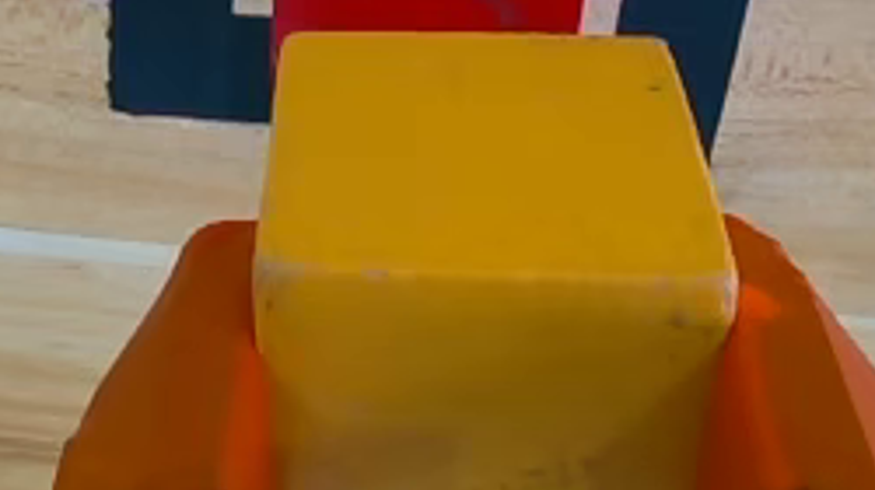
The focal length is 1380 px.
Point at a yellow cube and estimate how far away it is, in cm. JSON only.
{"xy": [491, 264], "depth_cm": 12.0}
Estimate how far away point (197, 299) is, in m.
0.128
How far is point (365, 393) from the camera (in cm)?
12.7
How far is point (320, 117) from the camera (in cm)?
13.3
